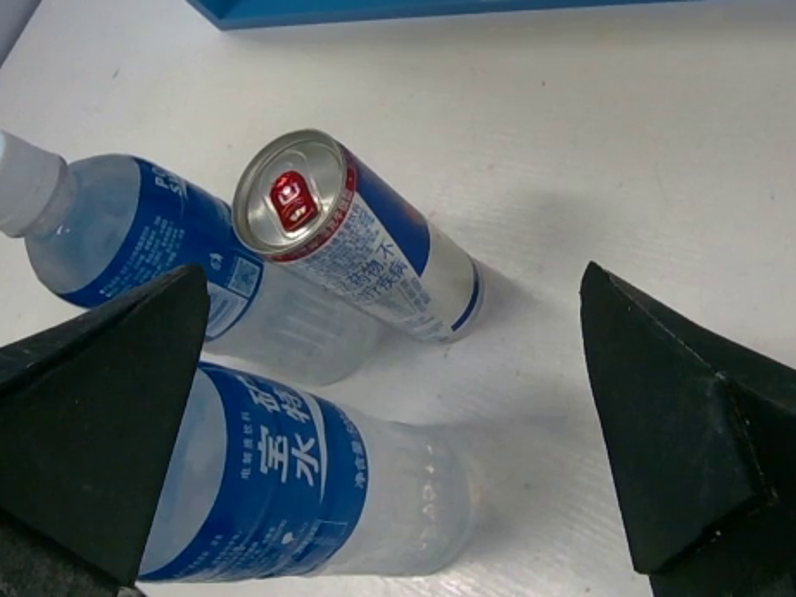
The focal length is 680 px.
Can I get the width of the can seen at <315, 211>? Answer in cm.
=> That'd be about 4.7 cm.
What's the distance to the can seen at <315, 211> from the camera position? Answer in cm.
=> 24.3 cm, roughly.
